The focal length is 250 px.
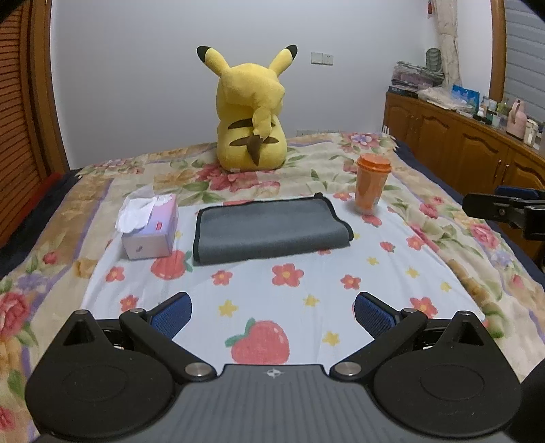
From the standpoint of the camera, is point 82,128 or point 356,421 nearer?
point 356,421

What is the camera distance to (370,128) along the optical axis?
1.900m

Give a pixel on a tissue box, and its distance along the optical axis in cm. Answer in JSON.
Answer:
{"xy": [150, 228], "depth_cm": 42.3}

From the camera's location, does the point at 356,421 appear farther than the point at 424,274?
No

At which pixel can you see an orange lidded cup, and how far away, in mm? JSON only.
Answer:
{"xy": [370, 182], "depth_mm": 537}

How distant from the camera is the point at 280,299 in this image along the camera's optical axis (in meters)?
0.381

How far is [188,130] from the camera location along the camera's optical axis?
1.596m

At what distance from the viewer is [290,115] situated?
5.630 feet

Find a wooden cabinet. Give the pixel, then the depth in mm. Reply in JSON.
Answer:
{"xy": [460, 143], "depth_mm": 1143}

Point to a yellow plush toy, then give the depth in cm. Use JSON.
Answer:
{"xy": [252, 112], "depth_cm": 71.8}

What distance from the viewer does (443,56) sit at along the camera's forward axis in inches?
47.67

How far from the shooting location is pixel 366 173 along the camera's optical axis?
1.734 feet

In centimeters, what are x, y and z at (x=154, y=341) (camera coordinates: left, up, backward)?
(3.9, -3.4, -7.1)

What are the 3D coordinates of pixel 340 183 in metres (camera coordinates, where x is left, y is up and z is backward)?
(-0.200, 0.161, -0.754)

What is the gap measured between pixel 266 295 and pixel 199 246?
0.483ft

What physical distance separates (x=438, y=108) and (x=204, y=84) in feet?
5.083

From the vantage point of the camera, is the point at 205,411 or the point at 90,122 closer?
the point at 205,411

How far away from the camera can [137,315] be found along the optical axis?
0.087m

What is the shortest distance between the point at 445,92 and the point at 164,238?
193.6 cm

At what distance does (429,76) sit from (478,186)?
3.106ft

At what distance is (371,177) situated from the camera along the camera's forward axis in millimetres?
526
